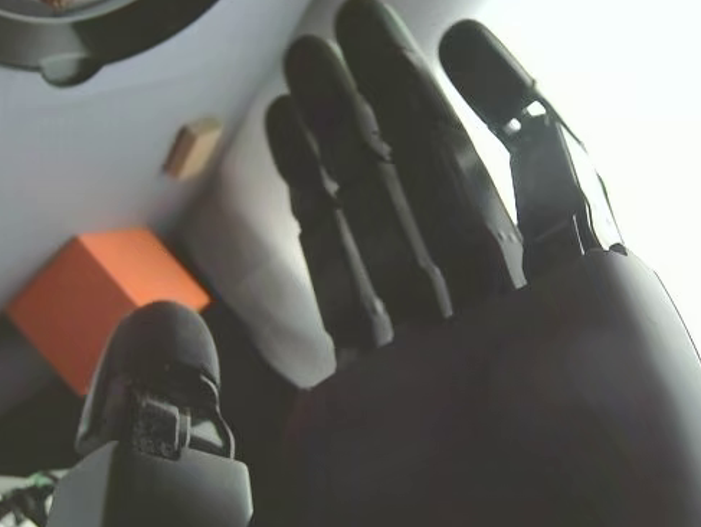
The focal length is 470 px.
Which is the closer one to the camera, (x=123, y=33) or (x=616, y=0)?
(x=123, y=33)

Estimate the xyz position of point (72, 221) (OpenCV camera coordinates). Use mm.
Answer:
(-223, -35, 402)

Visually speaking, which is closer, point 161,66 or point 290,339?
point 161,66

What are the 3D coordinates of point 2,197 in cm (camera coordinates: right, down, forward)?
(-21.6, -4.1, 31.2)

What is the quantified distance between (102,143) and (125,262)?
150mm

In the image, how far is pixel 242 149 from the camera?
543 millimetres

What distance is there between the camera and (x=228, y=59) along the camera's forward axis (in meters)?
0.39

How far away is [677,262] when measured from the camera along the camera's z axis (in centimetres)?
44.3

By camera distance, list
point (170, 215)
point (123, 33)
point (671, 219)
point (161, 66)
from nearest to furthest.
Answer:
point (123, 33), point (161, 66), point (671, 219), point (170, 215)

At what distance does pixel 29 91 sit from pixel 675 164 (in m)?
0.48

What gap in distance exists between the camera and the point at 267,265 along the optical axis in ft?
2.04

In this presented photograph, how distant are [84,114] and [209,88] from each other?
11.9 cm

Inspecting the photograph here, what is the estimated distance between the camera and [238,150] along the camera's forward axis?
0.55 m

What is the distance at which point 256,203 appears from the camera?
0.58 m

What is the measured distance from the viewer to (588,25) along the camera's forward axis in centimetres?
37.5

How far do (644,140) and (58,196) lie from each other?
1.571ft

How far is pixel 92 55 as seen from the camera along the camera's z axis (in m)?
0.23

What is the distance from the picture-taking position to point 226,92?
1.426ft

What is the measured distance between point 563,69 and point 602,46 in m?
0.03

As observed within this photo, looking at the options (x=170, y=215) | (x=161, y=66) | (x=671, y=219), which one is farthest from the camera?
(x=170, y=215)

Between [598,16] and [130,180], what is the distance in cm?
41.7

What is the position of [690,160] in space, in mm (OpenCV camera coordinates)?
(302, -92, 396)

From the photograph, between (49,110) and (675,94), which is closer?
(49,110)
